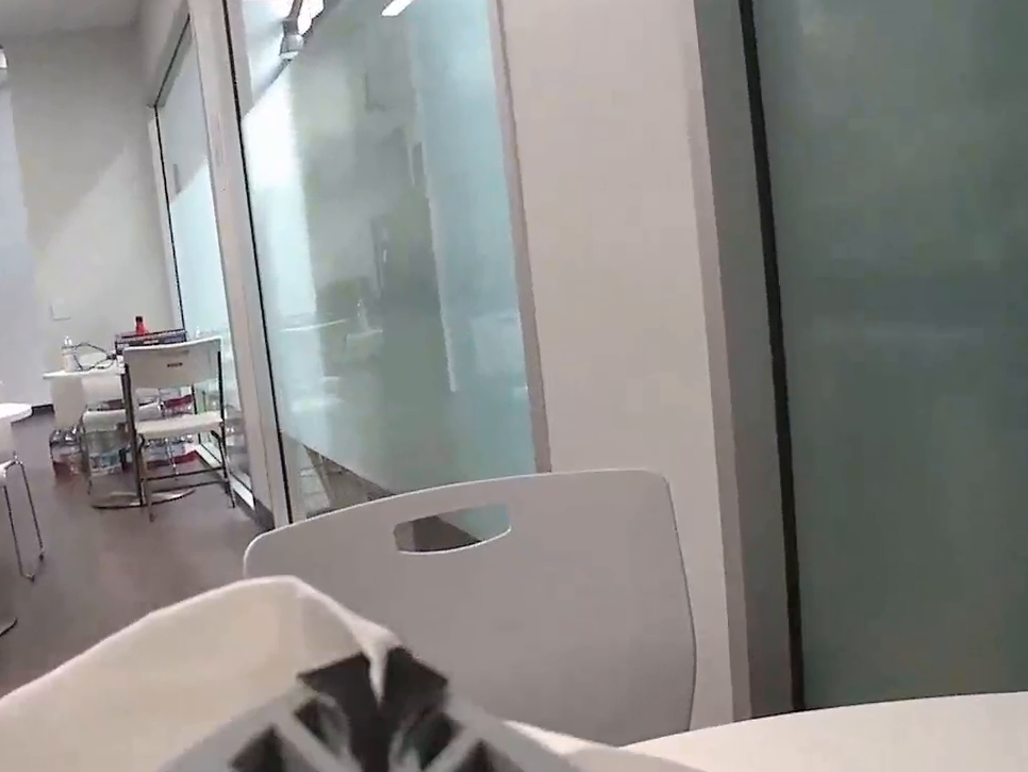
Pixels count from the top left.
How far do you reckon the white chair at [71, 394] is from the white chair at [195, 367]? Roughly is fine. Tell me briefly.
~1079 millimeters
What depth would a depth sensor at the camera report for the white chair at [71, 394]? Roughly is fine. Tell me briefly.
Close to 5823 millimeters.
